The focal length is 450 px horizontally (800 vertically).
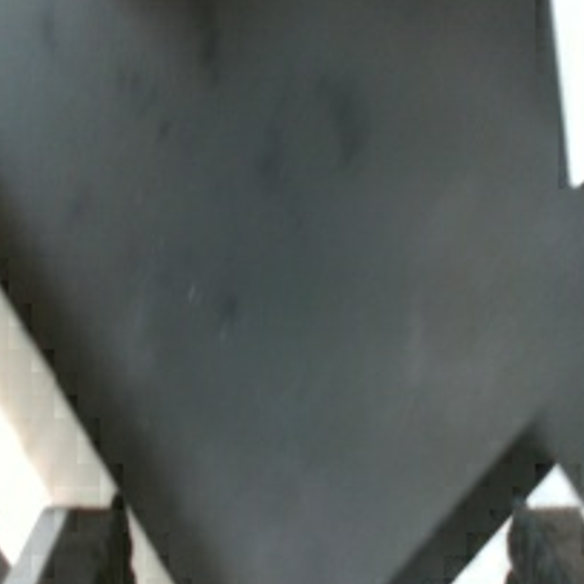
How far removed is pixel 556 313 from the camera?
0.621ft

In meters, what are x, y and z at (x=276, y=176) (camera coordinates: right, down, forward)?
(-0.006, -0.025, 0.172)

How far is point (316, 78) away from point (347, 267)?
43 millimetres

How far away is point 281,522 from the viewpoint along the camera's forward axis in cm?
20.0

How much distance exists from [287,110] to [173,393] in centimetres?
8.0

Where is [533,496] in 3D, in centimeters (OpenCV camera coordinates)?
(10.8, 5.1, 20.3)

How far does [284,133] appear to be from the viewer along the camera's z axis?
169mm

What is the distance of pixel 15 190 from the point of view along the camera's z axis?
16.7 cm

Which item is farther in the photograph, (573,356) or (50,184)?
(573,356)

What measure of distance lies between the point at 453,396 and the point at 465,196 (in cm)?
4.9

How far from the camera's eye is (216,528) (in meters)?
0.199

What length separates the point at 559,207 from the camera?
0.594 ft

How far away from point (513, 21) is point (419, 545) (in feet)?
0.422

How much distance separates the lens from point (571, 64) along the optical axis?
17.0cm

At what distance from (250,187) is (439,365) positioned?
8.9 centimetres

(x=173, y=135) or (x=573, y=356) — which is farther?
(x=573, y=356)

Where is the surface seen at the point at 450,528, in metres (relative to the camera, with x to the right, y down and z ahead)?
(0.072, 0.060, 0.205)

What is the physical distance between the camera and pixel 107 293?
0.579 ft

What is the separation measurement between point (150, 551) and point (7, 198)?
98 millimetres

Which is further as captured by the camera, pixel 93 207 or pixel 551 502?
pixel 551 502

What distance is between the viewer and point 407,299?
0.184 m
